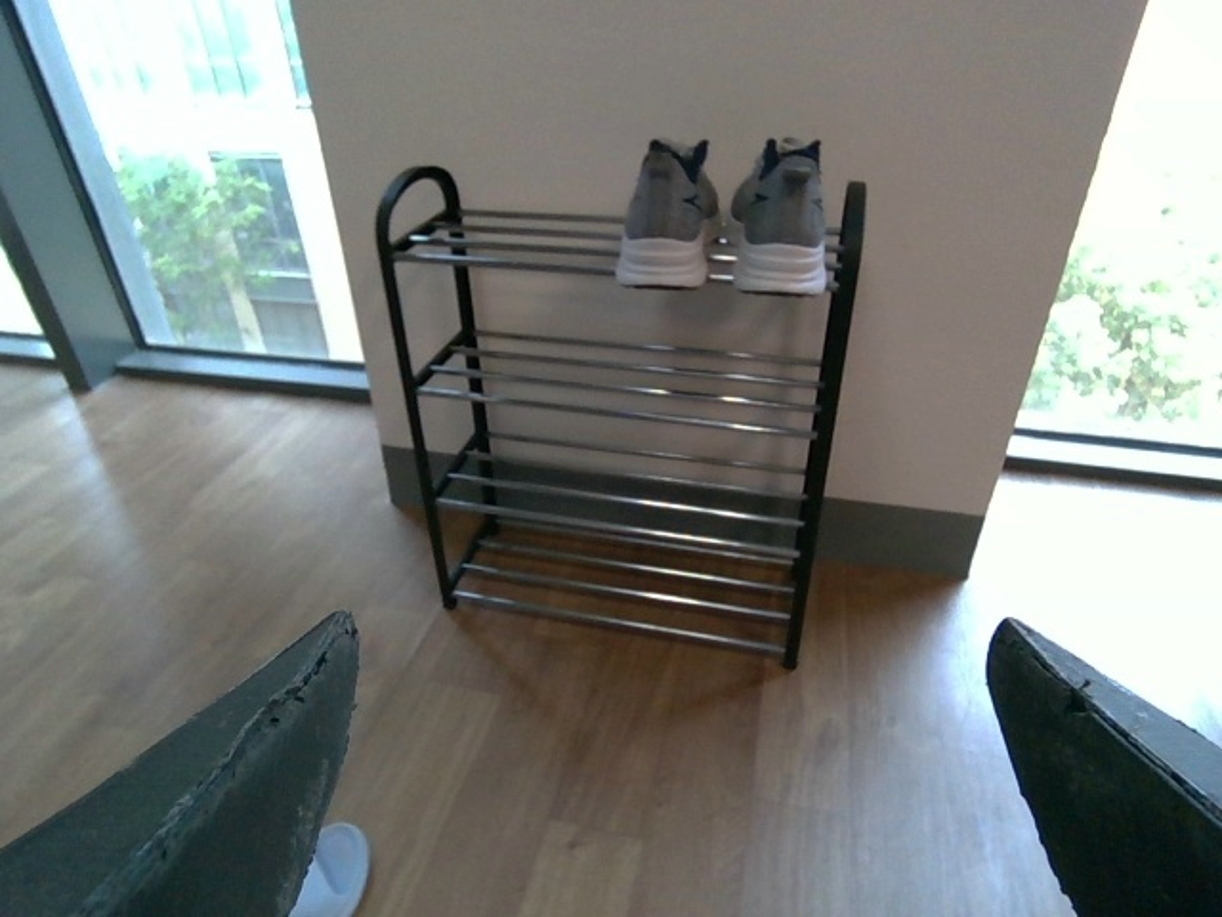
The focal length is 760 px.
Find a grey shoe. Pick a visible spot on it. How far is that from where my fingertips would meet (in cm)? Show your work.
Where the fingertips would meet: pixel (671, 638), depth ≈ 10.0 cm
Grey shoe: pixel (669, 228), depth ≈ 70.5 cm
Forward = object depth - fingertip depth = 70.5 - 10.0 = 60.5 cm
Right of the fingertips ≈ 4.6 cm
Down from the fingertips ≈ -24.4 cm
Straight-line distance = sqrt(forward^2 + right^2 + down^2) = sqrt(60.5^2 + 4.6^2 + (-24.4)^2) = 65.4 cm
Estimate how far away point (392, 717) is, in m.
0.90
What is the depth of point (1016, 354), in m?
0.91
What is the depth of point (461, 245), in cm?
88.0
